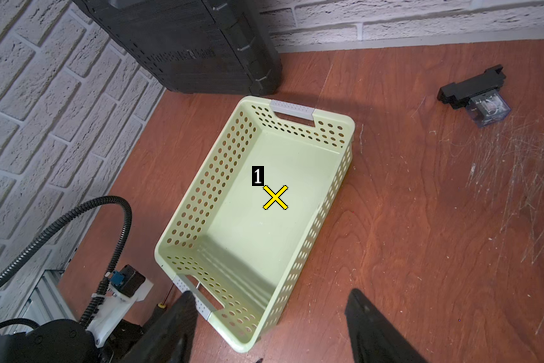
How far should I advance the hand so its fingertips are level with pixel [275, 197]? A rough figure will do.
26 centimetres.
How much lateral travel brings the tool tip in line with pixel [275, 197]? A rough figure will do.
Right by 1 centimetre.
